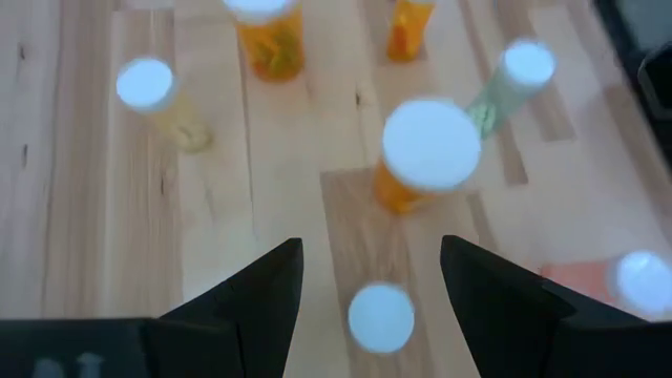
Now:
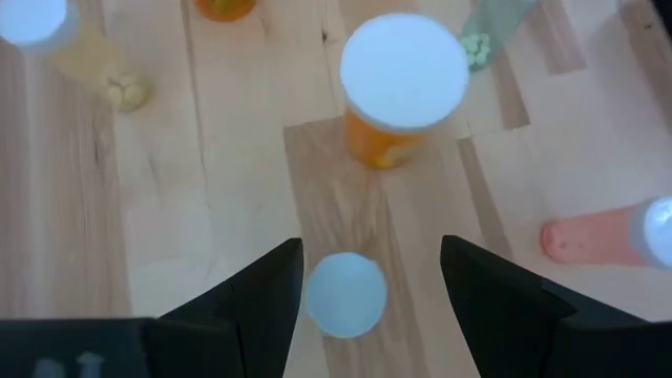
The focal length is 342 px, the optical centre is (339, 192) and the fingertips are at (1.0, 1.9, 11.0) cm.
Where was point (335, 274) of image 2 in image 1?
[370, 304]
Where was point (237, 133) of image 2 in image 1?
[281, 176]
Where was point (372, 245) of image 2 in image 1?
[393, 277]
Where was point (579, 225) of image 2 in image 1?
[569, 270]
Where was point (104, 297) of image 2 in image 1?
[162, 304]
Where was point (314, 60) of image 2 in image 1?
[348, 119]
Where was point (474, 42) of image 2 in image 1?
[482, 112]
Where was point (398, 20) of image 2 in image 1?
[425, 105]
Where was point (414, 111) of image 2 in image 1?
[437, 174]
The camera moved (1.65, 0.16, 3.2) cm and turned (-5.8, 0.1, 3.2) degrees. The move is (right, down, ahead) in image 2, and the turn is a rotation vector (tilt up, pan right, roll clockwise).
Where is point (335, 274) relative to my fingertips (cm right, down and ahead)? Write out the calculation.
Match in image 1: (370, 304)
Lens distortion: small
With the camera's turn undone = (370, 304) rotated by (5.8, -0.1, -3.2) degrees = (374, 265)
Parallax in x = 374 - 335 = 39 px
Pixels from centre = 374 - 339 = 35 px
Depth = (focal length · move right - pixels from centre · move ahead) / parallax = (342 · 1.65 - 35 · 3.2) / 39 = (564.3 - 112) / 39 = 452.3 / 39 = 11.6 cm
Right of the camera = (x - centre x) · depth / focal length = (335 - 339) · 11.6 / 342 = -0.1 cm
Down from the camera = (y - centre y) · depth / focal length = (274 - 192) · 11.6 / 342 = 2.8 cm
From the fingertips = (right, down, depth) - fingertips = (-0.1, 2.8, 11.6) - (1.0, 1.9, 11.0) = (-1.1, 0.9, 0.6) cm
If I closed now, would that point be between the fingertips? maybe
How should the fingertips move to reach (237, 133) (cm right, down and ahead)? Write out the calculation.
Match in image 1: (281, 176)
Lens distortion: small
With the camera's turn undone = (281, 176) rotated by (5.8, -0.1, -3.2) degrees = (278, 144)
Parallax in x = 278 - 237 = 41 px
Pixels from centre = 278 - 339 = -61 px
Depth = (focal length · move right - pixels from centre · move ahead) / parallax = (342 · 1.65 - (-61) · 3.2) / 41 = (564.3 - (-195.2)) / 41 = 759.5 / 41 = 18.5 cm
Right of the camera = (x - centre x) · depth / focal length = (237 - 339) · 18.5 / 342 = -5.5 cm
Down from the camera = (y - centre y) · depth / focal length = (133 - 192) · 18.5 / 342 = -3.2 cm
From the fingertips = (right, down, depth) - fingertips = (-5.5, -3.2, 18.5) - (1.0, 1.9, 11.0) = (-6.5, -5.1, 7.5) cm
If I closed now, would that point be between the fingertips? no
